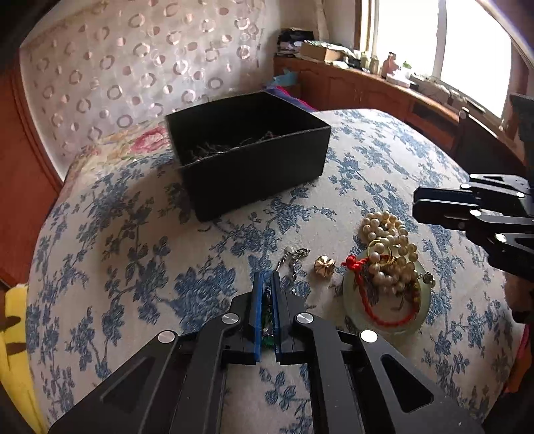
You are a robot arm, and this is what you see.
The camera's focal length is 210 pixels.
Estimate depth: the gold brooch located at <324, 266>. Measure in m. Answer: 0.133 m
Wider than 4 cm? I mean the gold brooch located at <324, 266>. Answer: no
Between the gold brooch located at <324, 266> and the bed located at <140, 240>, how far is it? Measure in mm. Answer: 150 mm
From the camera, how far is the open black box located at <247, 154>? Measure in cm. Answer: 13.5 cm
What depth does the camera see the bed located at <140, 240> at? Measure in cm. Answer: 15.4 cm
